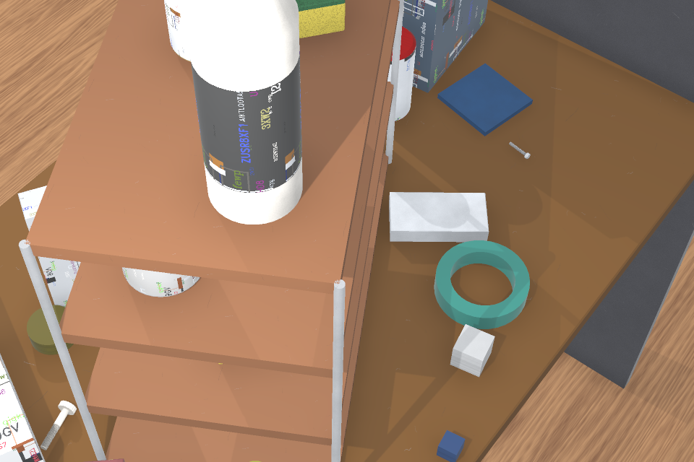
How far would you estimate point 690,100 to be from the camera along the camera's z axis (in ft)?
5.03

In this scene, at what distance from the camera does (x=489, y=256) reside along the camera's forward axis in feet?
4.43

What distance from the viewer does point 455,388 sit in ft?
4.15

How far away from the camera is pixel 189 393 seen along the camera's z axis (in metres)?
1.09

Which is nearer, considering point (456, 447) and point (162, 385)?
point (162, 385)

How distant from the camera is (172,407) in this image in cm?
108.2

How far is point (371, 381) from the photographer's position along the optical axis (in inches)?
49.91

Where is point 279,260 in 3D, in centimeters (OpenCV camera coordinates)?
(-5.2, 2.3, 86.7)

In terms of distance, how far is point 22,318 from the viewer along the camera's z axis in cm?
130.9

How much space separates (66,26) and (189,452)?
5.483 ft

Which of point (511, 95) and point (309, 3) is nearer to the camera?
point (309, 3)

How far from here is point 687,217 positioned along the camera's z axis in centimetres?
168.4

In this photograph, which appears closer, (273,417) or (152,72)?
(152,72)

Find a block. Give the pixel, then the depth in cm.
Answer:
(450, 447), 119.8 cm

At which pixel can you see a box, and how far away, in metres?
[437, 216], 1.379 metres

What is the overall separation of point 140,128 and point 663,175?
0.77m

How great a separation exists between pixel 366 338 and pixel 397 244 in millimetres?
140

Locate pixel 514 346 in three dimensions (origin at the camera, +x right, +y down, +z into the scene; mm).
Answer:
(191, 133, 1298)

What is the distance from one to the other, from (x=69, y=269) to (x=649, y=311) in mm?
1028
